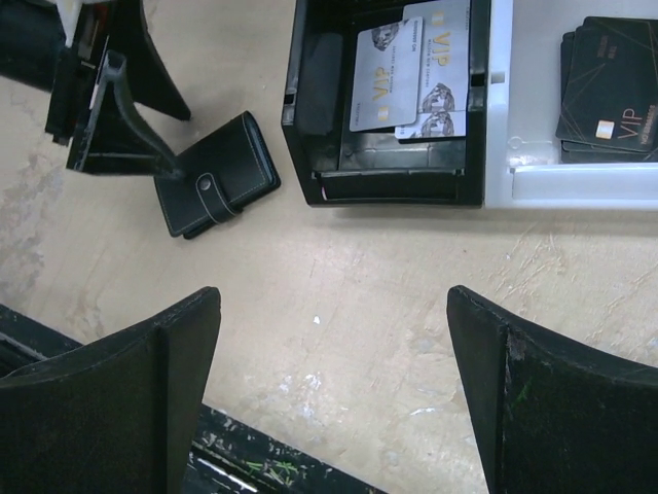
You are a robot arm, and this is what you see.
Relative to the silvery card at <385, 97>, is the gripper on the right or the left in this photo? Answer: left
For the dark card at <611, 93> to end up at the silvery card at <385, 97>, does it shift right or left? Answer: left
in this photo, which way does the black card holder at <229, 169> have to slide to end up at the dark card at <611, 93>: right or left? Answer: right
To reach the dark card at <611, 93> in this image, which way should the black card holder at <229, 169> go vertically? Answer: up
